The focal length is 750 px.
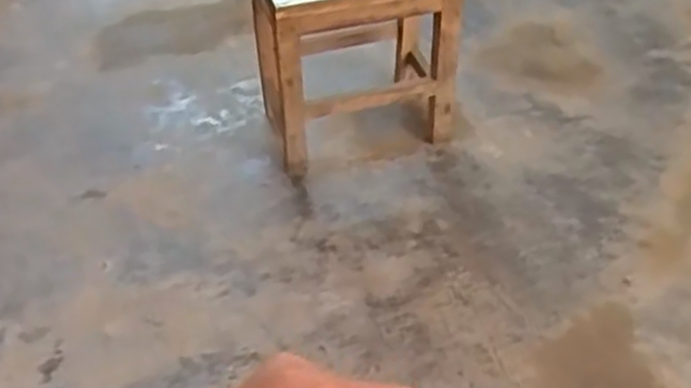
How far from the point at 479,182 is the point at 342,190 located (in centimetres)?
21.2

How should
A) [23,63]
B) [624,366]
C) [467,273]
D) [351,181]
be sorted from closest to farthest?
[624,366] < [467,273] < [351,181] < [23,63]

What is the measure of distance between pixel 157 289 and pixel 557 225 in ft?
1.89

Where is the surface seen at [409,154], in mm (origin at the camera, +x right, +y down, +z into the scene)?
(104, -63, 1218)

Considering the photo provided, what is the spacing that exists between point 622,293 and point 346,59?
58.8cm

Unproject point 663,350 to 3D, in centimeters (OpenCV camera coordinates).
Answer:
(40.0, 19.8, 93.8)

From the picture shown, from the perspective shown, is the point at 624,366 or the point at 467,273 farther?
the point at 467,273

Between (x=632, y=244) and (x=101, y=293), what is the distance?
0.74m

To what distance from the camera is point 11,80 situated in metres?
1.40

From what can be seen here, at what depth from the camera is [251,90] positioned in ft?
4.44

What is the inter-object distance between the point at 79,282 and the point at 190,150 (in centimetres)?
31.1

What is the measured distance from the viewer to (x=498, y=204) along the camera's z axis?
1.13m

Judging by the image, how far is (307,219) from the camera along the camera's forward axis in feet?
3.64

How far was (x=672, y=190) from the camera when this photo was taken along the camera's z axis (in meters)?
1.14

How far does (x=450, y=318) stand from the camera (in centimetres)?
98.6

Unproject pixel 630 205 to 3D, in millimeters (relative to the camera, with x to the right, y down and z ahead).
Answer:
(427, 17, 1122)

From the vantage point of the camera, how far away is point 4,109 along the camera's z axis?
4.431 feet

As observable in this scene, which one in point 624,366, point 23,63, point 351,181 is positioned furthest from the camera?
point 23,63

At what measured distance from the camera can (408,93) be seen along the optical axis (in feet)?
3.79

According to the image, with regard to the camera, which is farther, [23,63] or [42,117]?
[23,63]

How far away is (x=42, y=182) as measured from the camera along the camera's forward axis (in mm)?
1170

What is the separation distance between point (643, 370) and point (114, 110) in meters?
0.93

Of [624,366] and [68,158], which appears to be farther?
[68,158]
